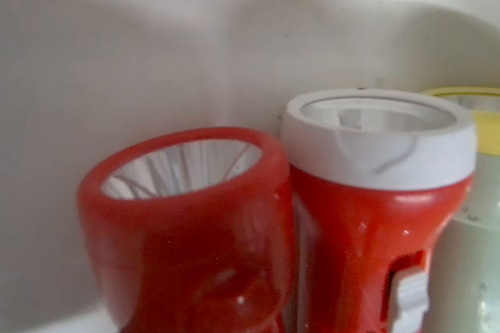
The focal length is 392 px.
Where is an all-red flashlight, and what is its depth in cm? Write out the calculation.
Position in the image: (187, 235)
Edge pixels: (113, 319), (285, 303)
Span in pixels = sqrt((285 - 113)^2 + (319 - 303)^2) = 173 px
True span ≈ 3.4 cm
Distance = focal length * true span / span in pixels = 392 * 3.4 / 173 = 7.7 cm
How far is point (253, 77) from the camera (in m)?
0.11
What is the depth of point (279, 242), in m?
0.08
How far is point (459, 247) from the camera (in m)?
0.12
